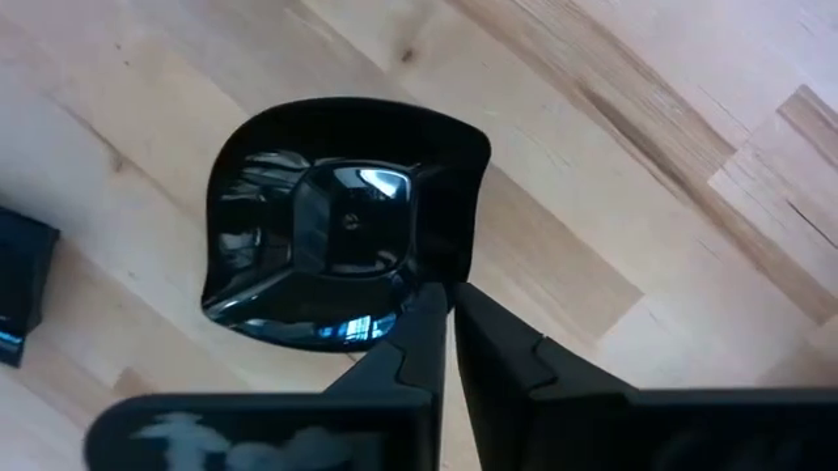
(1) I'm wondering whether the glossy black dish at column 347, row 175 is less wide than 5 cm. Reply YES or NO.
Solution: NO
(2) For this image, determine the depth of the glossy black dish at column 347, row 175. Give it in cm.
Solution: Close to 14.7 cm.
